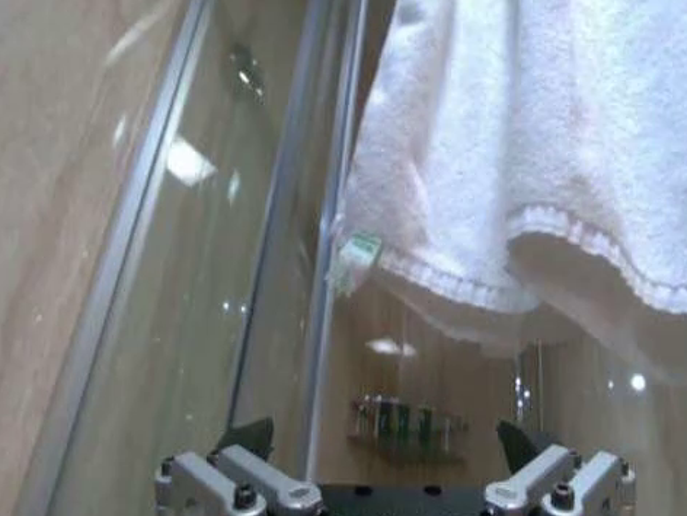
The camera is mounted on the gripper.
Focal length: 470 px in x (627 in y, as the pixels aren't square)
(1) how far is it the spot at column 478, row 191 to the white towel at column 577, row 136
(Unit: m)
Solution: ~0.102 meters
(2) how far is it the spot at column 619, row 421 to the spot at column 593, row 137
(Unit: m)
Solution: ~0.837 meters
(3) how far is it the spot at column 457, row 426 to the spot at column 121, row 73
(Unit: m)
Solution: ~0.976 meters
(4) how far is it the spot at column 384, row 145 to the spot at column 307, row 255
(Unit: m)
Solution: ~0.145 meters
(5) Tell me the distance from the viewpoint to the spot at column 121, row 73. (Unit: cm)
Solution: ~88.2 centimeters
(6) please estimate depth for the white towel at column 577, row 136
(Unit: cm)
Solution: ~33.8 centimeters
